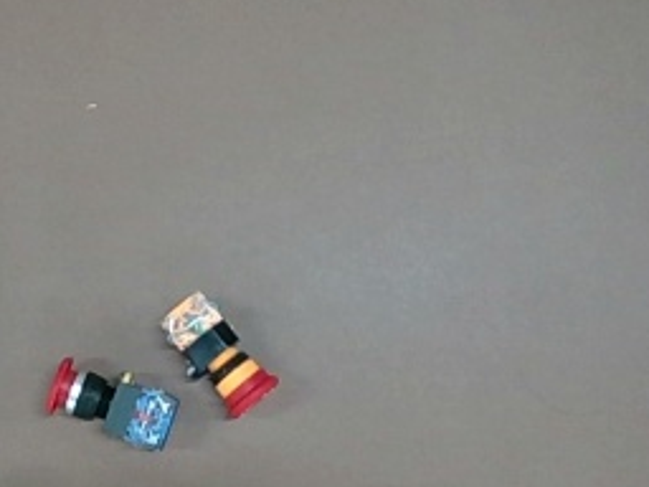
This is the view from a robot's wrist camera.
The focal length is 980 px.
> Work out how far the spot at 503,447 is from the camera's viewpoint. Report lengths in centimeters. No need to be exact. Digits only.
63
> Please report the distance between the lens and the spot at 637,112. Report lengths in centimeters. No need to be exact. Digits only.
66
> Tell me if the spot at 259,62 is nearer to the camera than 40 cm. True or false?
False.
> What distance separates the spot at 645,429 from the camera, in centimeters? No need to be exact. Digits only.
64
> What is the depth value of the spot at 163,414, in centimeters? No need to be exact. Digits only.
59
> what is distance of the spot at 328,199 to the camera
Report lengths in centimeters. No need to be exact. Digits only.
64
